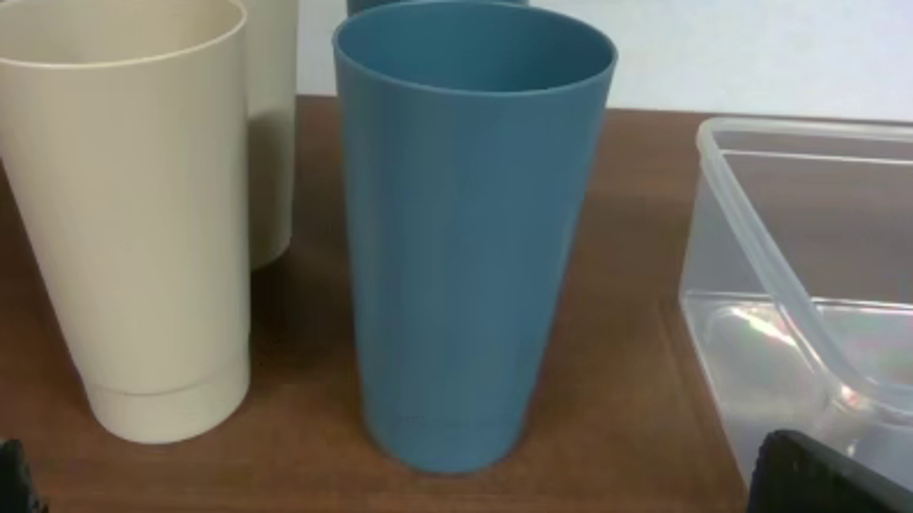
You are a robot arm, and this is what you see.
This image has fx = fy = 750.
What's the grasp width for the blue cup at (449, 143)? Answer: approximately 7.4 centimetres
From the image, estimate how long the blue cup at (449, 143) really is. Answer: approximately 18.0 centimetres
What's the length of the vector from the blue cup at (449, 143) to the container at (909, 279)? Answer: approximately 30.8 centimetres
